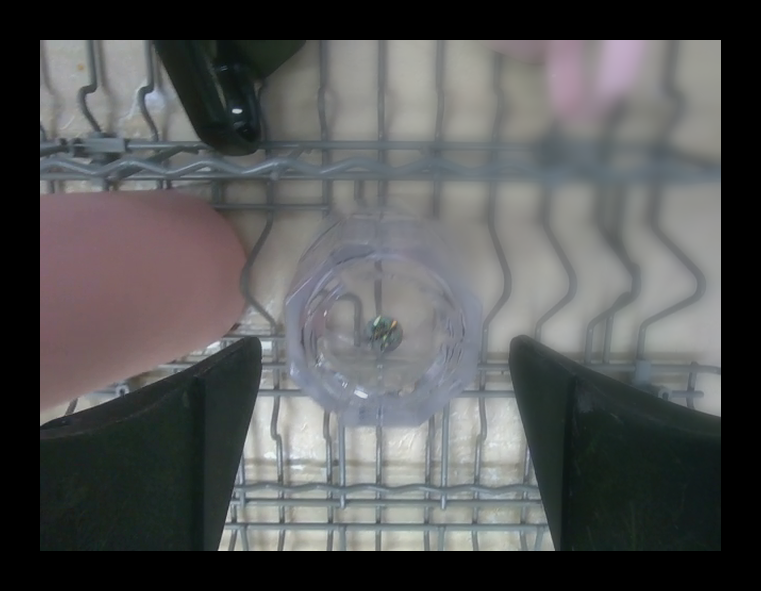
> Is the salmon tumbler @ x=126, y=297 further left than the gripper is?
yes
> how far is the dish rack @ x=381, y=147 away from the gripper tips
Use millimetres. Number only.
114
